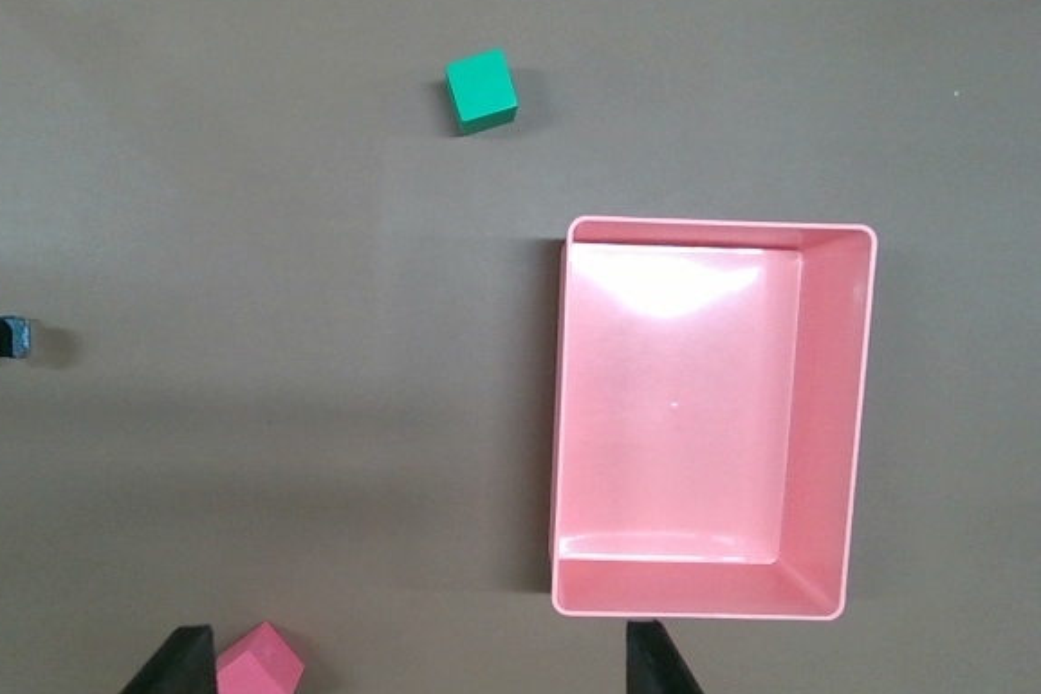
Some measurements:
Query: Test: the green cube @ (482, 89) width greater than 0.8 inches?
Result: Yes
Query: Not the pixel distance, the real one: how far is the green cube @ (482, 89) from the pink bin @ (709, 375)? I need it in inches. Digits only.
Result: 12.9
Query: What depth does the camera see the pink bin at? I need it in inches. Digits only.
Result: 25.6
